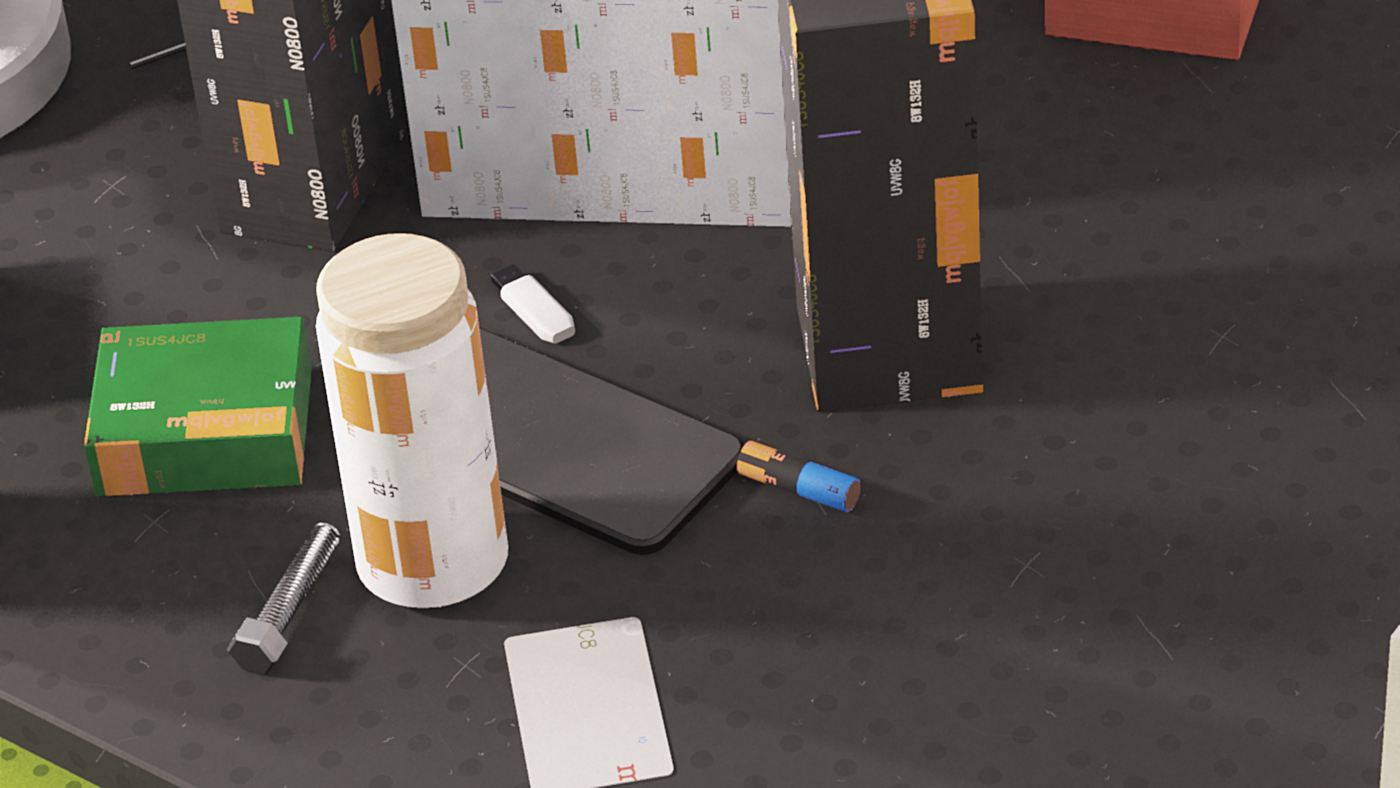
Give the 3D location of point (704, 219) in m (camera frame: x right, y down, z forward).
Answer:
(0.002, -0.076, 1.768)

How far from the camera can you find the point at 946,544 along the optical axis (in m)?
1.61

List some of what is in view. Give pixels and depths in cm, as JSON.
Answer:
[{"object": "jar", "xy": [411, 420], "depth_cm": 152.9}]

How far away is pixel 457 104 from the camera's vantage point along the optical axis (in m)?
1.74

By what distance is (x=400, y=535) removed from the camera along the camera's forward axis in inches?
61.82

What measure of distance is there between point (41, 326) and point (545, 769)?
0.36 m

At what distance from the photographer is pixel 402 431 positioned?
1.53 meters

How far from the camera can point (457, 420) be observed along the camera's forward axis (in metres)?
1.54

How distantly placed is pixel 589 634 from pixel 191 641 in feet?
0.52

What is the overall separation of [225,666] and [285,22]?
0.926ft

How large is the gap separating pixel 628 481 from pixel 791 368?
100 millimetres

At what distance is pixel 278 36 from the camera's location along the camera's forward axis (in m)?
1.70

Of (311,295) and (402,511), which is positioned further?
(311,295)

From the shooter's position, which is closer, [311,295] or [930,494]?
[930,494]

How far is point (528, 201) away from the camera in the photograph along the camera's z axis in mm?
1773

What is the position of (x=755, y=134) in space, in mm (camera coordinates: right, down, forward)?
(24, -111, 1733)

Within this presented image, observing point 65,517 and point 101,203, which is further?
point 101,203

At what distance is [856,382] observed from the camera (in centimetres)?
166.5
